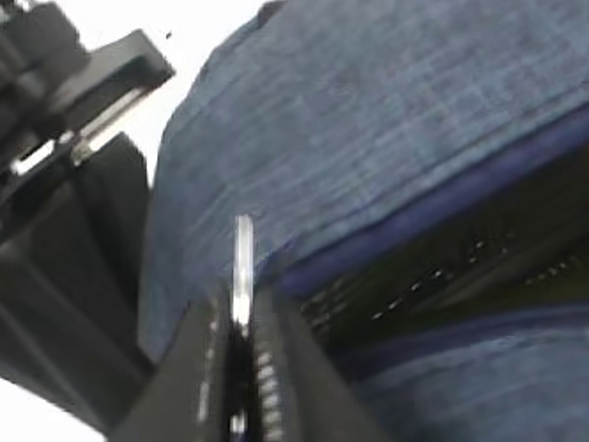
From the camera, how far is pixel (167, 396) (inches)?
3.5 inches
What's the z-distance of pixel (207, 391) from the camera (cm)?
9.0 centimetres
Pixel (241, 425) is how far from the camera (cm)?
10.5 centimetres
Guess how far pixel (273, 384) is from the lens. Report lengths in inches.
3.7 inches
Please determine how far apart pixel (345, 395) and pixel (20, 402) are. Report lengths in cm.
30.9 centimetres
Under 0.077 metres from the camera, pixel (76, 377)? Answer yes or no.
No
